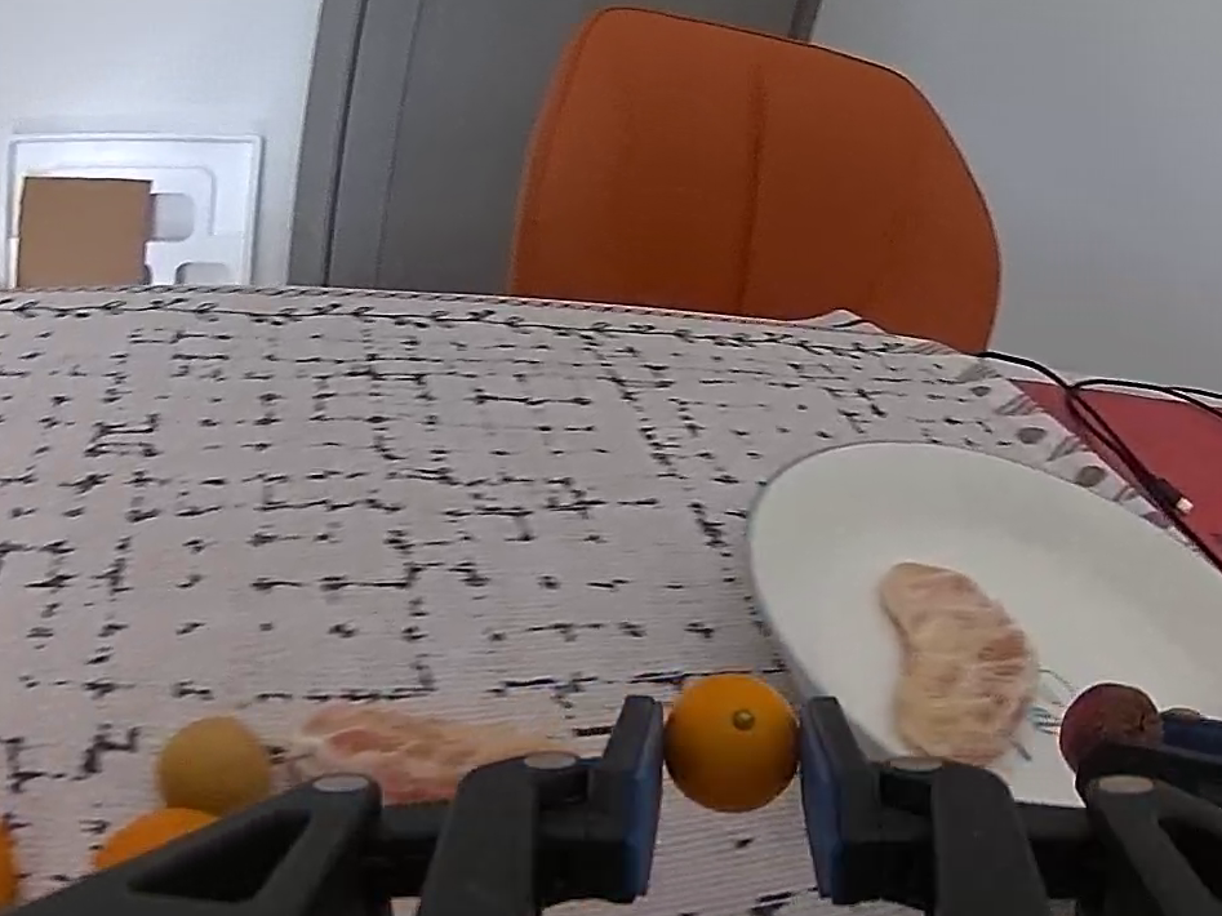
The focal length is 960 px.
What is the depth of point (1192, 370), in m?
0.99
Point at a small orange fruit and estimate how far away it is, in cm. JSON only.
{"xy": [732, 757], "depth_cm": 14.0}
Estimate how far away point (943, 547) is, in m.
0.35
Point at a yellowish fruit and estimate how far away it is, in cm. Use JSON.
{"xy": [216, 763], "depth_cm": 17.7}
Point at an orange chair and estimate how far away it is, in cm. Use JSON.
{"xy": [752, 179], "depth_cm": 80.7}
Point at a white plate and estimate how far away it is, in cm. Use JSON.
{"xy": [836, 521], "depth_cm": 32.5}
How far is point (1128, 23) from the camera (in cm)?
102.4
